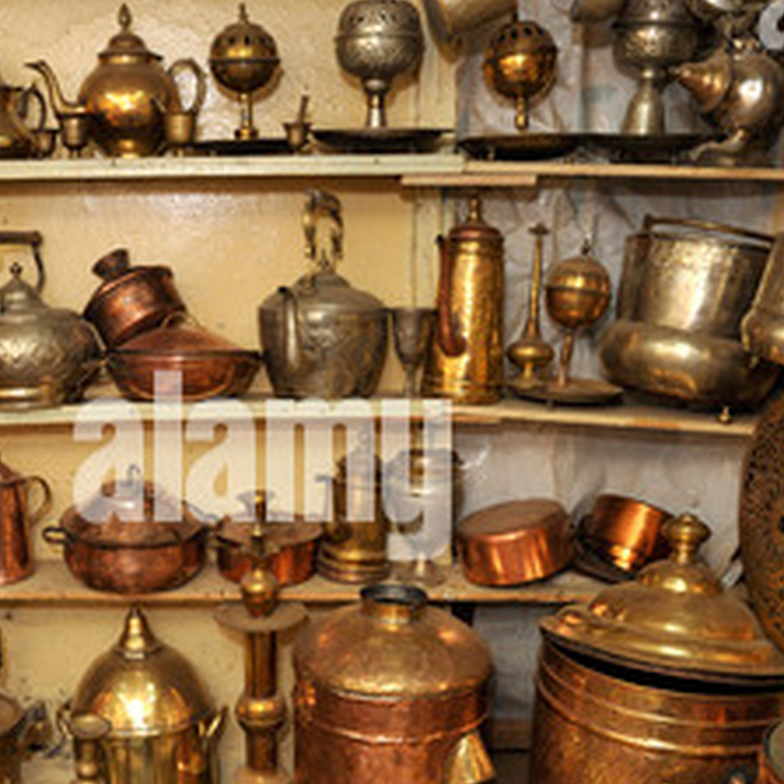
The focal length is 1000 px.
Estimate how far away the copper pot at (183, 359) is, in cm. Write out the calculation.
Edge pixels: (105, 361), (259, 358)
Actual size: about 35.4 cm
Size in pixels = sqrt((259 - 105)^2 + (361 - 358)^2) = 154 px
Distance = focal length * actual size / size in pixels = 1000 * 35.4 / 154 = 229.9 cm
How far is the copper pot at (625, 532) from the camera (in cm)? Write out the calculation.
Edge pixels: (577, 537), (666, 537)
Actual size: about 21.7 cm
Size in pixels = 666 - 577 = 89 px
Distance = focal length * actual size / size in pixels = 1000 * 21.7 / 89 = 243.8 cm
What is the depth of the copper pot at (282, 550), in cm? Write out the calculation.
Edge pixels: (214, 551), (318, 552)
Actual size: about 25.6 cm
Size in pixels = sqrt((318 - 214)^2 + (552 - 551)^2) = 104 px
Distance = focal length * actual size / size in pixels = 1000 * 25.6 / 104 = 246.2 cm
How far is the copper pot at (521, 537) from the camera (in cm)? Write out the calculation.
Edge pixels: (455, 542), (574, 542)
Actual size: about 28.3 cm
Size in pixels = 574 - 455 = 119 px
Distance = focal length * actual size / size in pixels = 1000 * 28.3 / 119 = 237.8 cm
